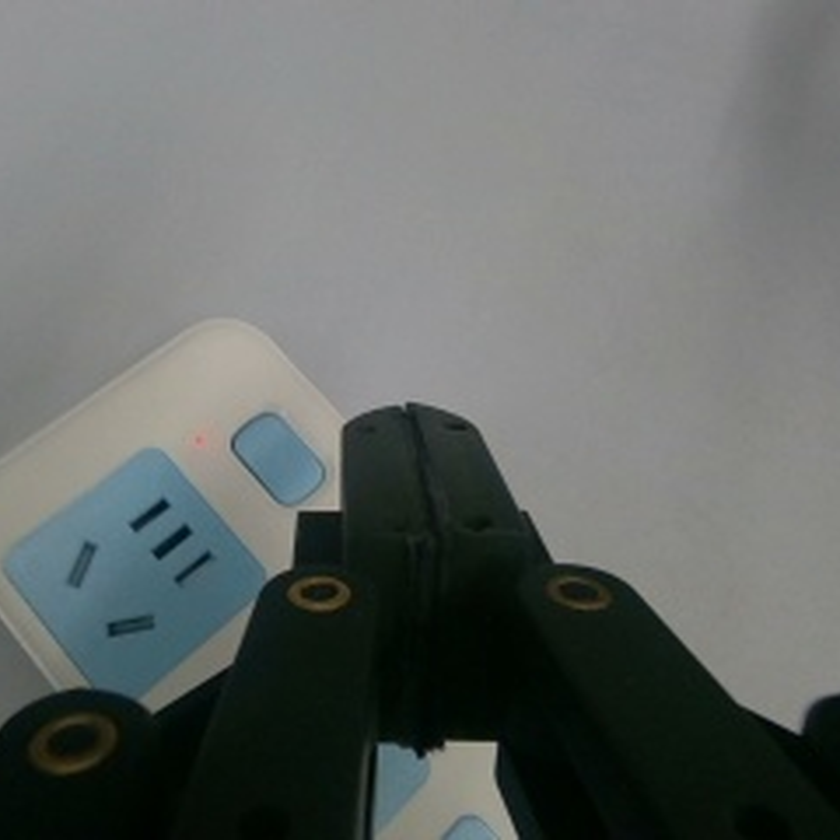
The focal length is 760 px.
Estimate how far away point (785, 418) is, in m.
0.202
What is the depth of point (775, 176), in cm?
23.3
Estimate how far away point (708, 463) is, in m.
0.193
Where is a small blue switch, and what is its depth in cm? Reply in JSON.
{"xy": [274, 449], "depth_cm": 14.7}
